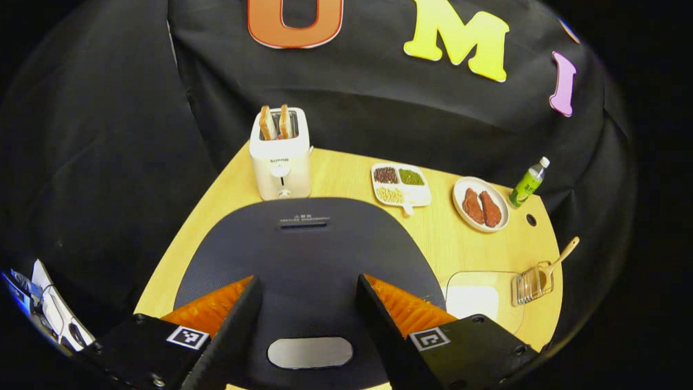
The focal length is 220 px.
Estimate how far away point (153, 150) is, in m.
0.56
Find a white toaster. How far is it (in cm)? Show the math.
Pixel: (281, 156)
Opposite edges: (251, 155), (310, 151)
Size in pixels = √((310 - 251)² + (155 - 151)²) = 59 px
Actual size ≈ 10.8 cm
Depth = focal length · actual size / size in pixels = 220 · 10.8 / 59 = 40.3 cm
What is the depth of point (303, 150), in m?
0.39
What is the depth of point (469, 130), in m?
0.54
